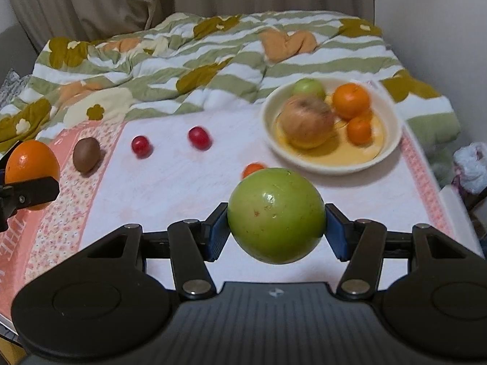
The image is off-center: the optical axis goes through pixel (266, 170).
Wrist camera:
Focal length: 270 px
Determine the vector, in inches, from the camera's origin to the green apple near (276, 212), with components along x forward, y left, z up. (4.3, 0.0, -1.1)
